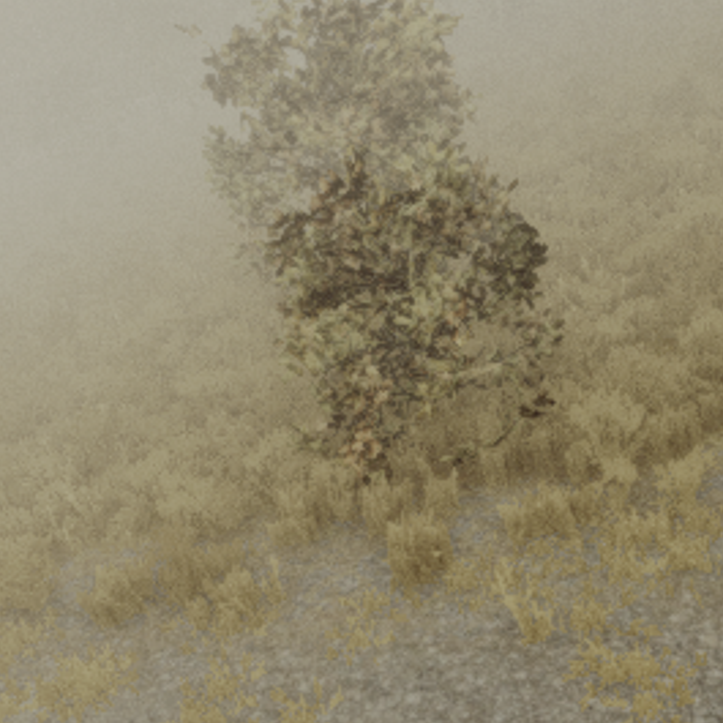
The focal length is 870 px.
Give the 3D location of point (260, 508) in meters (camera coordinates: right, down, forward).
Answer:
(-0.93, 1.37, 7.80)

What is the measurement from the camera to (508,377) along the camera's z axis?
7.84 meters

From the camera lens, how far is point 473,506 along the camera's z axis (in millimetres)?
6772

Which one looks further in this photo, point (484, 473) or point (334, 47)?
point (334, 47)

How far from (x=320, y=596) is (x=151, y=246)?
13.8 m

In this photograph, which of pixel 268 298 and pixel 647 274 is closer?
pixel 647 274

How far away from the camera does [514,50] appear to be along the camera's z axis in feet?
84.7

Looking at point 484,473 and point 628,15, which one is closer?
point 484,473

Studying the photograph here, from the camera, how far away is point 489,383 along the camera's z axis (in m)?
8.39

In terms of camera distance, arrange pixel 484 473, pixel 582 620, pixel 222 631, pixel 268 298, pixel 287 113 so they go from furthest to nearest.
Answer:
1. pixel 268 298
2. pixel 287 113
3. pixel 484 473
4. pixel 222 631
5. pixel 582 620

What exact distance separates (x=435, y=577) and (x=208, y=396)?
15.7 ft

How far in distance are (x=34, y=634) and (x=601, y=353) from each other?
5753 millimetres

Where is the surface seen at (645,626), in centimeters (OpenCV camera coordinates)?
(163, 156, 509)

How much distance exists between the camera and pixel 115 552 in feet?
24.3

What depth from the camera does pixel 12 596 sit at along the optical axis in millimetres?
6620

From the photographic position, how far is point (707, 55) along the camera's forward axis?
18.1 metres

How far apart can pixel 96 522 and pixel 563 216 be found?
735 centimetres

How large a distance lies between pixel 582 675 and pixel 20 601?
445cm

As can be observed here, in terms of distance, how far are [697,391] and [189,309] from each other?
7.37 m

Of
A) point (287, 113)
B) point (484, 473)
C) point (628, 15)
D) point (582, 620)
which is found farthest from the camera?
point (628, 15)

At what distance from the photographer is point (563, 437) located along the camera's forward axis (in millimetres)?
7068
